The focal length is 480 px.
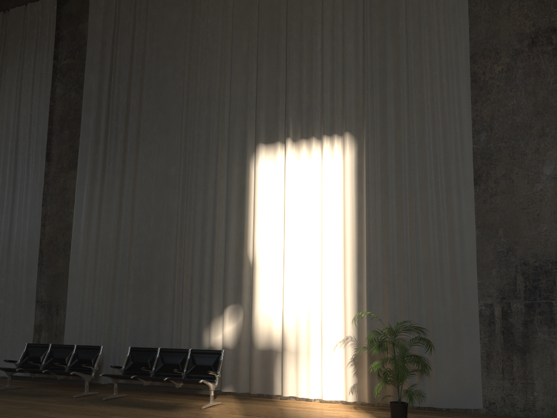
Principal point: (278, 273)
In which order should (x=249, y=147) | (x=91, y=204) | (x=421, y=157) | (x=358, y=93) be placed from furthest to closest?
1. (x=91, y=204)
2. (x=249, y=147)
3. (x=358, y=93)
4. (x=421, y=157)

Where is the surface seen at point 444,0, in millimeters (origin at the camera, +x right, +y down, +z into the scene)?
(2639, -4344, 7615)

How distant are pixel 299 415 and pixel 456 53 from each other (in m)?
6.00

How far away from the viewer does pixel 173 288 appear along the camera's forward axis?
8.92 m

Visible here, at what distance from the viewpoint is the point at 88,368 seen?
8255 mm

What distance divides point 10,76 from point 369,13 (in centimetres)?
837

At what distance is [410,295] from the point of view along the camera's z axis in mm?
7292

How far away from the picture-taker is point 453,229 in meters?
7.16

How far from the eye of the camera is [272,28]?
873 centimetres

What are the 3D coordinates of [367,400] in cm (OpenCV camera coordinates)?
(136, 193, 727)

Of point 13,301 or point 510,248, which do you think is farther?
point 13,301

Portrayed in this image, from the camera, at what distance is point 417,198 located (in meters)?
7.44

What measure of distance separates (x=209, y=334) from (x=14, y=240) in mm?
5298

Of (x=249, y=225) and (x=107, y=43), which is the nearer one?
(x=249, y=225)

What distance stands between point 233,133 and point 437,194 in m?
3.80

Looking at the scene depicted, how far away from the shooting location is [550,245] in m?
6.83

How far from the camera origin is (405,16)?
784 cm

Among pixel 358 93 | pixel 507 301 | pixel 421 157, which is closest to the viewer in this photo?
pixel 507 301

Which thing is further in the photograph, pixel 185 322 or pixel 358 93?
pixel 185 322

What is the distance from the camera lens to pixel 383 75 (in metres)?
7.85

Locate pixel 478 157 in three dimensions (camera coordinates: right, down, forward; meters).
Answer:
(3.07, -1.78, 7.32)

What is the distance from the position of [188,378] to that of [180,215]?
311 cm

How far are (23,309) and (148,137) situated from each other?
454cm
